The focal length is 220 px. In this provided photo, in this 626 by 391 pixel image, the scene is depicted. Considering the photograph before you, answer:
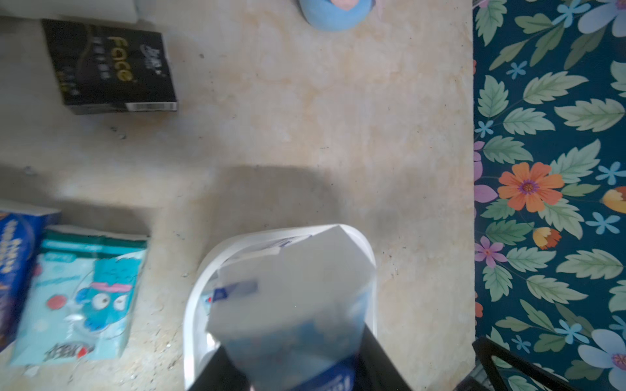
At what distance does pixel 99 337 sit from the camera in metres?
0.134

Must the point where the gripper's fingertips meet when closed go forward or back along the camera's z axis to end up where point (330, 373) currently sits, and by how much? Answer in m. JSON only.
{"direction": "back", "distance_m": 0.029}

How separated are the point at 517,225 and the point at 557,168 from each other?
0.387ft

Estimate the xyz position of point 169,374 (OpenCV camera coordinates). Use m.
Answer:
(-0.111, 0.139, 0.181)

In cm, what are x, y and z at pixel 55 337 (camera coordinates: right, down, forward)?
(-14.3, 7.6, 12.5)

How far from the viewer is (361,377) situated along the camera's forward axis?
0.067 m

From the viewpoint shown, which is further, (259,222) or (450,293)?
(450,293)

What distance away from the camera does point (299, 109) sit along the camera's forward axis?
9.24 inches

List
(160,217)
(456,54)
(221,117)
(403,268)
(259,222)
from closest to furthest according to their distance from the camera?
(160,217) < (221,117) < (259,222) < (403,268) < (456,54)

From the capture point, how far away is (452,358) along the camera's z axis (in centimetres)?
41.4

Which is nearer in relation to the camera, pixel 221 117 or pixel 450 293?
pixel 221 117

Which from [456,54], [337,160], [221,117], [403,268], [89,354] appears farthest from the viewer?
[456,54]

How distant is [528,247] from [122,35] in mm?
669

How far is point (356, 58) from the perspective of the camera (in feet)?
0.900

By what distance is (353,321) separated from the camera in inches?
2.68

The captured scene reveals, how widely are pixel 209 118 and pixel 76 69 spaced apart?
0.082 m

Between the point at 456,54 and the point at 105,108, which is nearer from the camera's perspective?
the point at 105,108

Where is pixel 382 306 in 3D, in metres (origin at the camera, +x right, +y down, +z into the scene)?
(0.112, 0.145, 0.308)

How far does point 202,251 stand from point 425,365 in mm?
408

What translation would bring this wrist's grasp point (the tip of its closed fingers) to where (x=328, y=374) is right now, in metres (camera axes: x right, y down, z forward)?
(0.007, 0.000, -0.029)

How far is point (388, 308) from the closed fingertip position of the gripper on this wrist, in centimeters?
27.0

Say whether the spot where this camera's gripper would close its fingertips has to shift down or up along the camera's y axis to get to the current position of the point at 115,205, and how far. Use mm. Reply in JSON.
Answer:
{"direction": "up", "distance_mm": 44}

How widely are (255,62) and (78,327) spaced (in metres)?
0.227

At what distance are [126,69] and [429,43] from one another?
0.416 metres

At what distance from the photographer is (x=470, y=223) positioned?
442mm

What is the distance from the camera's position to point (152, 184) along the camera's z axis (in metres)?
0.171

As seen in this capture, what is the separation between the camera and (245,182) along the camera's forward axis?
0.207 m
